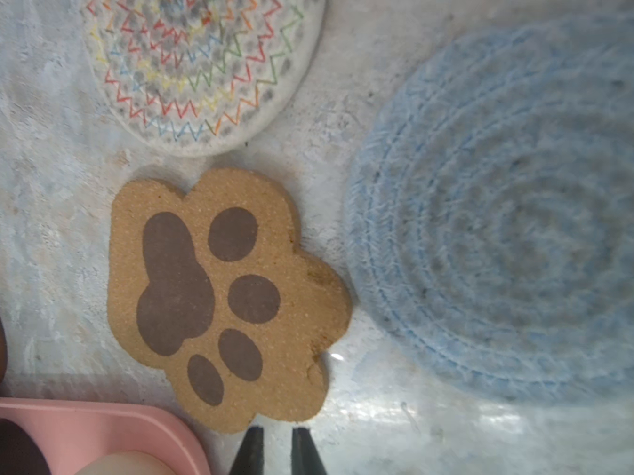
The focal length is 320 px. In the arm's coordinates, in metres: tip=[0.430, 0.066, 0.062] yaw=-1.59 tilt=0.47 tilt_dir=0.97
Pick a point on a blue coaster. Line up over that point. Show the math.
Blue coaster: at (533, 217)
Where the gripper would land: (310, 375)
Gap right in the picture ≈ 0.066 m
Gap up in the picture ≈ 0.062 m
Picture right, in the arm's axes = (cos(yaw), sin(yaw)) = (cos(-1.59), sin(-1.59)) = (-0.019, -1.000)
Picture up, in the arm's axes = (-sin(yaw), cos(yaw)) = (1.000, -0.019)
Move = gap right · picture right + gap up · picture up = 0.066 · (-0.019, -1.000) + 0.062 · (1.000, -0.019) = (0.061, -0.067) m
Goal = tip + move = (0.430, 0.066) + (0.061, -0.067) = (0.491, -0.001) m
Distance to move = √(0.061² + (-0.067)²) = 0.091 m
Lined up to begin with (within 0.02 m)? 0.091 ≥ 0.02, so no
